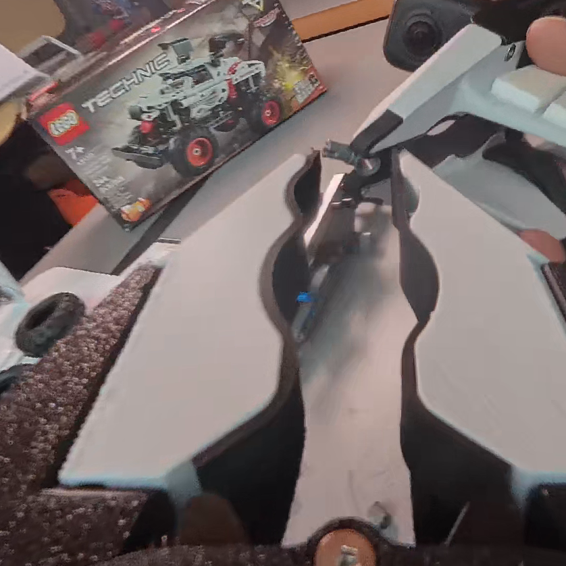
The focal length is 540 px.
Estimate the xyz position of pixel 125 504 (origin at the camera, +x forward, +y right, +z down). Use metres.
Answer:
(0.067, -0.016, 0.024)

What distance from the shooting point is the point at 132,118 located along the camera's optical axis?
53.0 centimetres

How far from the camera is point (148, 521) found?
66mm

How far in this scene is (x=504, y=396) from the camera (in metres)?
0.07

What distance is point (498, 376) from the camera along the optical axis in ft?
0.24

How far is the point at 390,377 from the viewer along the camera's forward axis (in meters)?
0.29

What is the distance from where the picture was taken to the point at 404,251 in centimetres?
11.5

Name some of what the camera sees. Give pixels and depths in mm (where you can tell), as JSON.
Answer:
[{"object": "blue pin", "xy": [304, 298]}, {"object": "lego box", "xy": [181, 106], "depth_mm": 541}, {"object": "dark grey lego assembly", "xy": [325, 239], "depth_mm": 351}]

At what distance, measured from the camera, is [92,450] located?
7.3 centimetres

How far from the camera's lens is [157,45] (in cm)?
51.1
